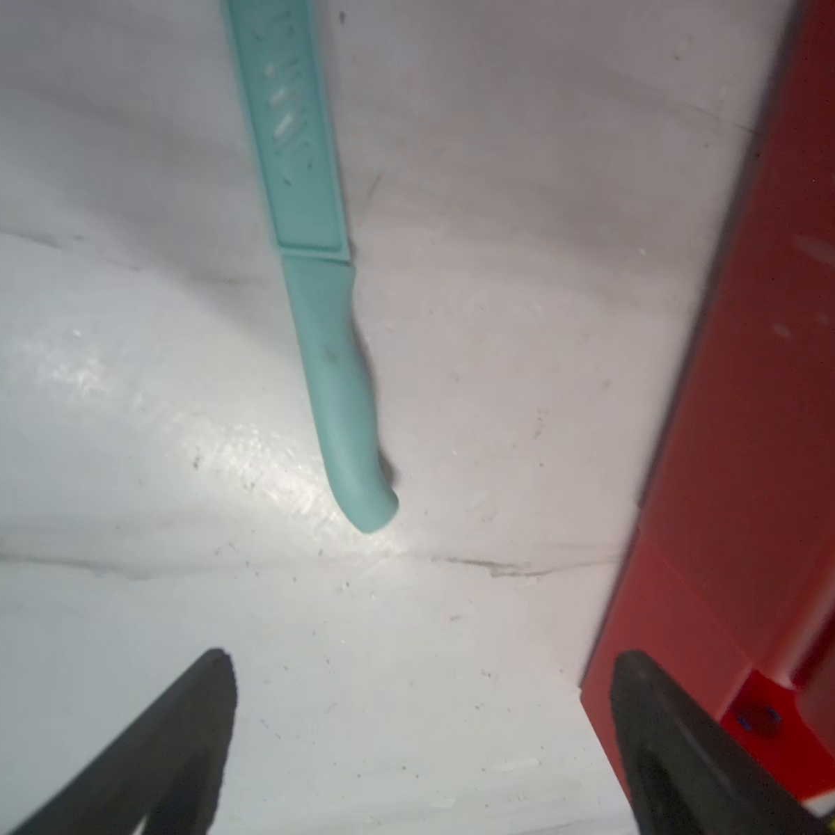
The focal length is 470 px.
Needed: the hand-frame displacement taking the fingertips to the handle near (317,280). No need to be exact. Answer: The fingertips need to go 3 cm to the left, 6 cm up and 6 cm forward.
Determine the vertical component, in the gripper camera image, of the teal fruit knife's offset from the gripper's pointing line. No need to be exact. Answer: Shift 11 cm up to line up.
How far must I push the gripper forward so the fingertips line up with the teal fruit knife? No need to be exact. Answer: Roughly 6 cm ahead of the tips.
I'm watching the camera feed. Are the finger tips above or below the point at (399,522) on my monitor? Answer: The finger tips appear below the point at (399,522) in the picture.
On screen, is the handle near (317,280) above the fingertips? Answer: Yes.
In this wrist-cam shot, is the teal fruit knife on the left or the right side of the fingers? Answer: Confirmed: left.
